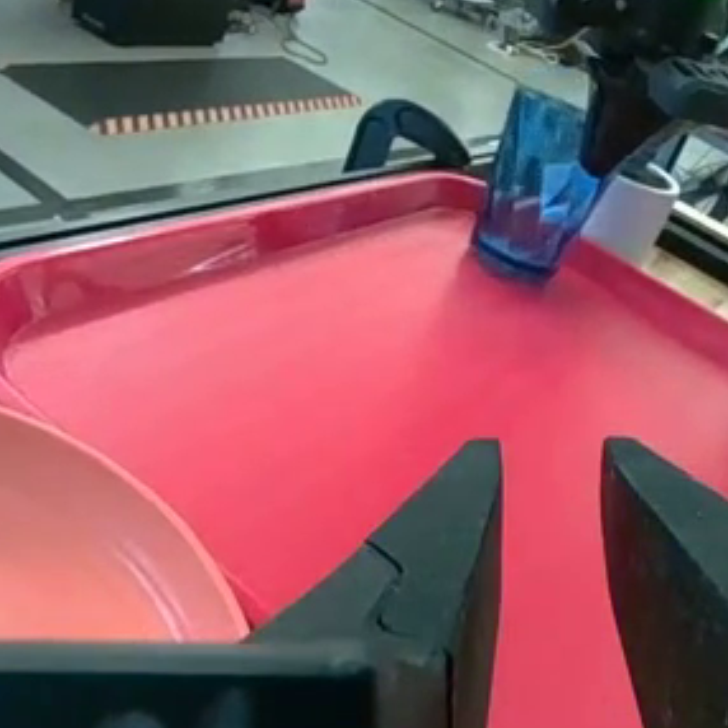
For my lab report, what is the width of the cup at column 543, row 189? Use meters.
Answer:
0.070 m wide.
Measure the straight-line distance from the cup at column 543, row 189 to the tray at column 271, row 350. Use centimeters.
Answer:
I'd say 22.6 cm.
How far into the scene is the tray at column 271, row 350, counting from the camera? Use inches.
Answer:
16.0 in.
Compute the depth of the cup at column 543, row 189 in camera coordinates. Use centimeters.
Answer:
The cup at column 543, row 189 sits about 54.5 cm away.
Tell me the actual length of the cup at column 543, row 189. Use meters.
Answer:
Around 0.121 m long.
